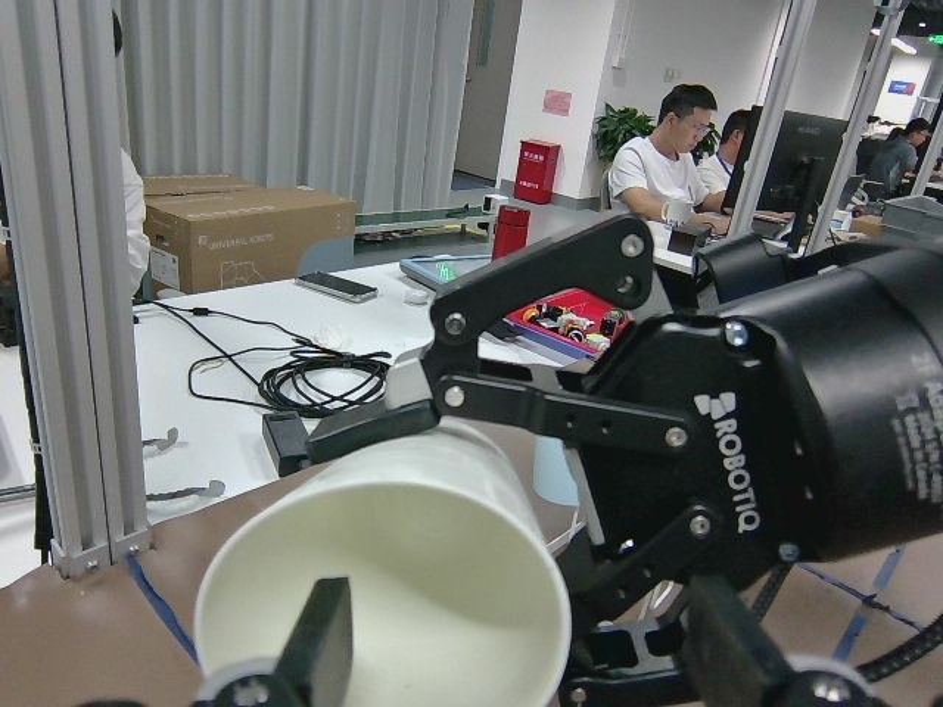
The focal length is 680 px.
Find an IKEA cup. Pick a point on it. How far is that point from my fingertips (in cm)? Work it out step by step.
Where the fingertips would meet: pixel (528, 601), depth ≈ 16.0 cm
IKEA cup: pixel (420, 516), depth ≈ 16.5 cm
Ahead = object depth - fingertip depth = 16.5 - 16.0 = 0.5 cm
Right of the fingertips ≈ -2.6 cm
Down from the fingertips ≈ -1.9 cm
Distance = √(ahead² + right² + down²) = √(0.5² + (-2.6)² + (-1.9)²) = 3.3 cm
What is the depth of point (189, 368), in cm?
102.4
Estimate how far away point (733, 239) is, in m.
0.224
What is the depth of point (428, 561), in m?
0.168
